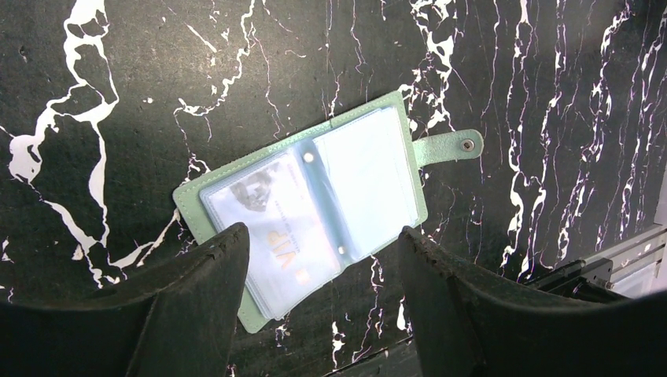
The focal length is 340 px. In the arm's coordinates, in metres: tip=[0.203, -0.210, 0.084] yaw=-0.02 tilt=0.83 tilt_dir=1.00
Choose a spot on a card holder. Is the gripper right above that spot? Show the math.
Card holder: pixel (366, 169)
Where the gripper would land: (272, 204)
Offset right in the picture ≈ 0.065 m
Offset up in the picture ≈ 0.017 m
Picture right, in the arm's axes = (cos(yaw), sin(yaw)) = (cos(-0.02), sin(-0.02)) = (1.000, -0.020)
Picture up, in the arm's axes = (-sin(yaw), cos(yaw)) = (0.020, 1.000)
Move = offset right · picture right + offset up · picture up = 0.065 · (1.000, -0.020) + 0.017 · (0.020, 1.000) = (0.065, 0.016) m
New position = tip + move = (0.203, -0.210) + (0.065, 0.016) = (0.268, -0.194) m
Distance to move = √(0.065² + 0.016²) = 0.067 m
Lined up (within 0.02 m)? 0.067 ≥ 0.02, so no
